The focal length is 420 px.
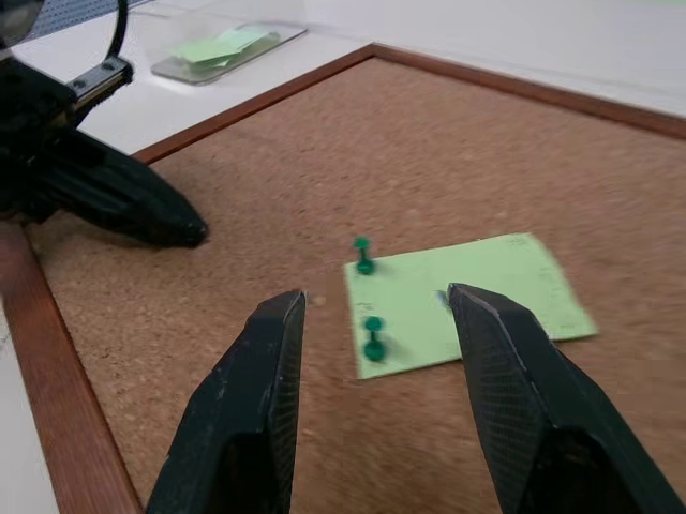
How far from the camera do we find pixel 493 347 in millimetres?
80

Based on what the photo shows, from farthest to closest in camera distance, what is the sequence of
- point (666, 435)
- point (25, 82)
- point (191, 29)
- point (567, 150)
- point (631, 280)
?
point (191, 29) > point (567, 150) > point (25, 82) > point (631, 280) > point (666, 435)

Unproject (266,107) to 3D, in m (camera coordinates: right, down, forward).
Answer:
(-0.049, -0.102, 0.286)

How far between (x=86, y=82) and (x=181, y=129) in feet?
0.39

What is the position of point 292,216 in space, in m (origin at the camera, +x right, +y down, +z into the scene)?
(-0.021, -0.019, 0.195)

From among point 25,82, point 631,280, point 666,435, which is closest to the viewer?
point 666,435

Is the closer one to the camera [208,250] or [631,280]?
[631,280]

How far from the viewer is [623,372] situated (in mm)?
121

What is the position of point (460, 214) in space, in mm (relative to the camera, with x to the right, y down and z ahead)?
(52, -19, 180)

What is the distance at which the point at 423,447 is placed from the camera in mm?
114

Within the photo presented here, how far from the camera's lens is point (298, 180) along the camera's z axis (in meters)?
0.21

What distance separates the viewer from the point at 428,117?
0.24 meters

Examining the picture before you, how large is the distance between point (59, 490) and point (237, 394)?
9.5 centimetres

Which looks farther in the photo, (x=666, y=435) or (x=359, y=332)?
(x=359, y=332)

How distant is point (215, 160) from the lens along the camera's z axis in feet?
0.80

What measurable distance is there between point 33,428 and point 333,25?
431 millimetres

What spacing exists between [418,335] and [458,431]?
0.03 m

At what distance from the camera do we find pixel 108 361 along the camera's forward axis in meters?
0.15

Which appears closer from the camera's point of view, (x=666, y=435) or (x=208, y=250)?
(x=666, y=435)

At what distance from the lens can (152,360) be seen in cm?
14.8

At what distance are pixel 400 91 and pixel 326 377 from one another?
20.7 cm

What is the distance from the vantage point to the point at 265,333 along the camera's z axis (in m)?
0.08
